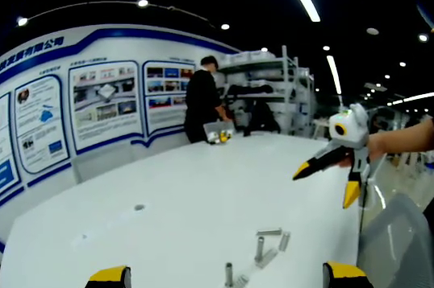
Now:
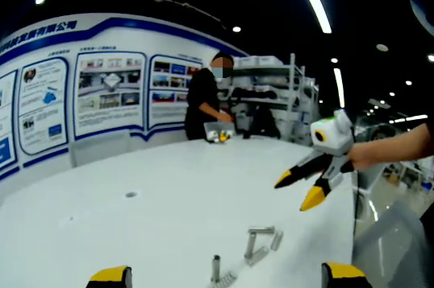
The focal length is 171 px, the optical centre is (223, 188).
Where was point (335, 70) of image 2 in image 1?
[328, 57]
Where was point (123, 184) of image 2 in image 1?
[130, 197]
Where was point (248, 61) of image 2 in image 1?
[241, 57]
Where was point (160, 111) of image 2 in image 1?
[158, 116]
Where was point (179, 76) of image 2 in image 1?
[173, 80]
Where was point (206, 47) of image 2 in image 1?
[197, 47]
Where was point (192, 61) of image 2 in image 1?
[184, 63]
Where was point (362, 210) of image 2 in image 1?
[368, 198]
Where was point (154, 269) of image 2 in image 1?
[170, 280]
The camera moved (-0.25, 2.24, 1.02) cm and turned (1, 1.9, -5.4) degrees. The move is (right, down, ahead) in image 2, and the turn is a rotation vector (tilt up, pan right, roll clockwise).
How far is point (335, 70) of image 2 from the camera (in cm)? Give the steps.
Same point in image 1: (328, 57)
Lens distortion: too large to triangulate
Estimated depth ≈ 315.5 cm
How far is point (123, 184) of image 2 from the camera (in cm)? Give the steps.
Same point in image 1: (130, 197)
Lens distortion: too large to triangulate
Estimated depth ≈ 54.4 cm
